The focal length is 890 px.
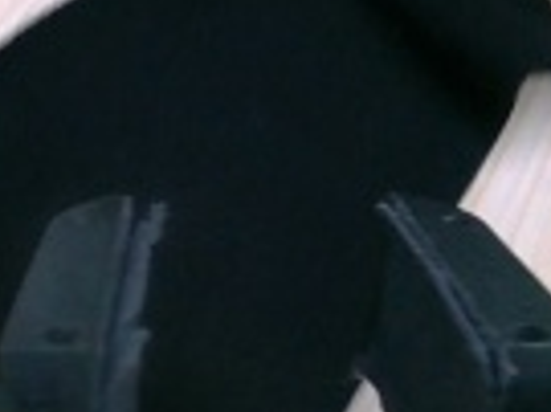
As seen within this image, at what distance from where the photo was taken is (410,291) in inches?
3.42

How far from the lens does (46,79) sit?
0.486 ft

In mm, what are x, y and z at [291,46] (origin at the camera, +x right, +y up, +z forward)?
(2, 30, 169)

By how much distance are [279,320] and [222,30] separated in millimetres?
63

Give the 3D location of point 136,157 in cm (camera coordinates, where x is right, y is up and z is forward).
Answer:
(-2.3, 0.8, 14.1)

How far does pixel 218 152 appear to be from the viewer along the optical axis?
14.8 cm

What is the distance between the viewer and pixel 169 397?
116 mm

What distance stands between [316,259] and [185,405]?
0.03m

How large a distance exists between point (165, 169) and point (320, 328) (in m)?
0.04

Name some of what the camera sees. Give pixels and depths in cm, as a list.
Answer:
- sock [291, 91]: 16.3 cm

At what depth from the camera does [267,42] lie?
0.17m

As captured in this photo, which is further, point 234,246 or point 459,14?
point 459,14

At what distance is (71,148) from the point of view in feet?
0.45

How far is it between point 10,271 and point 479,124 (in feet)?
0.33

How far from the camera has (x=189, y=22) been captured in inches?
6.50

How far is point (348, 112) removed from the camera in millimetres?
165
